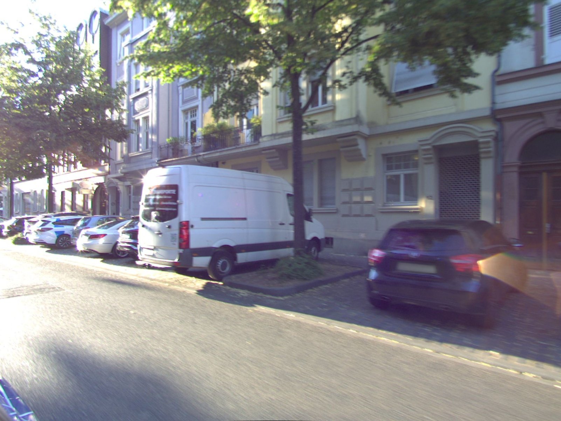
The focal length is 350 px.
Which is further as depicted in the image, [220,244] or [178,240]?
[220,244]

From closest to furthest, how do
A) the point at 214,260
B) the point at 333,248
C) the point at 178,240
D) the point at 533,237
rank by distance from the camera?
the point at 178,240
the point at 214,260
the point at 533,237
the point at 333,248

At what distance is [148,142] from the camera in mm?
21535

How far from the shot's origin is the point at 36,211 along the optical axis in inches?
1527

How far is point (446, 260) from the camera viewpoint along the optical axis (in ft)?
15.4

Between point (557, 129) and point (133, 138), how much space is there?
21557mm

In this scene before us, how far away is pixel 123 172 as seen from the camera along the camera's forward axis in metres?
22.8

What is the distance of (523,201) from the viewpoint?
32.2ft

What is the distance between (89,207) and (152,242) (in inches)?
953

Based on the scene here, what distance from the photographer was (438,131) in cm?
1106

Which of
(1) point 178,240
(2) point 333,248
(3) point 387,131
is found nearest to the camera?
(1) point 178,240

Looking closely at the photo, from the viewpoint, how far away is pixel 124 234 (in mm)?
10833

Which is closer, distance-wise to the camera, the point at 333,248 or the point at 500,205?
the point at 500,205

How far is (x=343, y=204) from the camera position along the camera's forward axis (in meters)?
13.2

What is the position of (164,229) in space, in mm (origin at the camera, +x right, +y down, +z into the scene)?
(-2515, 406, 7560)

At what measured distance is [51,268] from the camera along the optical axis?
1036 centimetres

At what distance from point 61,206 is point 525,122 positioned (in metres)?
36.4

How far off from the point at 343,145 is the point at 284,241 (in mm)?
4676

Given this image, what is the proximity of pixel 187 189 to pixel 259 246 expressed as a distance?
2474 mm

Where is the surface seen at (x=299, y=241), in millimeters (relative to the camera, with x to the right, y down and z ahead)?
(555, 888, 10344)

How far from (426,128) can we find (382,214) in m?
3.06

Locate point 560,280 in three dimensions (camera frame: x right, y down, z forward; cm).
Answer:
(640, 156, 812)

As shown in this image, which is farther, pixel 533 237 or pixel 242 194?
pixel 533 237
